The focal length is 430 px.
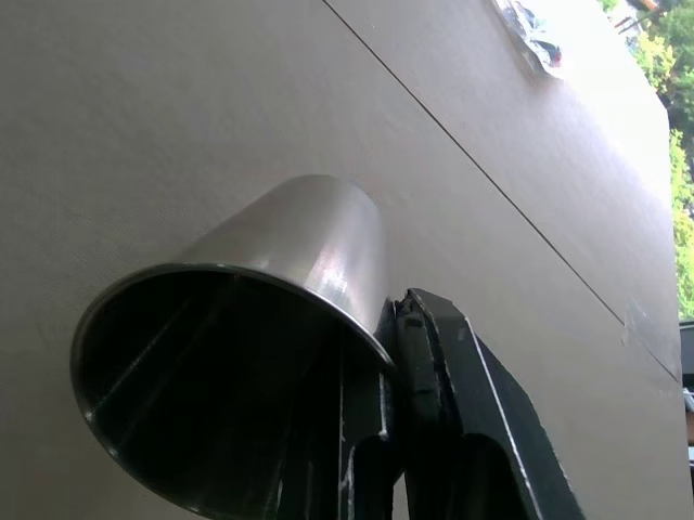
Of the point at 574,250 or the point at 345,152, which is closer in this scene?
the point at 345,152

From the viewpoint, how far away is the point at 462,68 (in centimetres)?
28.2

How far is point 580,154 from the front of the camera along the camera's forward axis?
37.1 cm

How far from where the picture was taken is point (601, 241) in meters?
0.347

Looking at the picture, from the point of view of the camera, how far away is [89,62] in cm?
13.4

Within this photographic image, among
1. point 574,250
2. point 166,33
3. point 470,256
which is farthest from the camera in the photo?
point 574,250

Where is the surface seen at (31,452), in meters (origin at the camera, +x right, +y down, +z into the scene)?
(-0.070, 0.043, 0.096)

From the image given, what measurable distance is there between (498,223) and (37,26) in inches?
9.02

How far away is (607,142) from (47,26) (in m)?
0.468

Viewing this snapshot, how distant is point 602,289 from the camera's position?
0.319 metres

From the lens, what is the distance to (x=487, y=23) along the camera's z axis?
0.322 meters

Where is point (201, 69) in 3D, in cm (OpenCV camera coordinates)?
(-5.2, -7.1, 15.8)

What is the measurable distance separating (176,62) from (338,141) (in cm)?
7.3

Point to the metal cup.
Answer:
(272, 326)

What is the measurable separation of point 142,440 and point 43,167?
0.276ft

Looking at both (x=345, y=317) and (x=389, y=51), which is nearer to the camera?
(x=345, y=317)

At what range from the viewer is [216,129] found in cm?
15.4

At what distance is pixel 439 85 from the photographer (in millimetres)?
258
